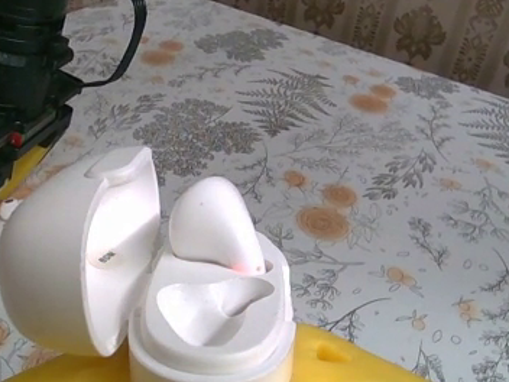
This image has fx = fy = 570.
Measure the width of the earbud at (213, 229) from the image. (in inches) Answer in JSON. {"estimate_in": 0.5}
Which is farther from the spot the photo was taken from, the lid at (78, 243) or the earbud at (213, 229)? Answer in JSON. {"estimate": "earbud"}
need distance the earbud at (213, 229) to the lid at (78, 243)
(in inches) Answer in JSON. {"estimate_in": 1.0}
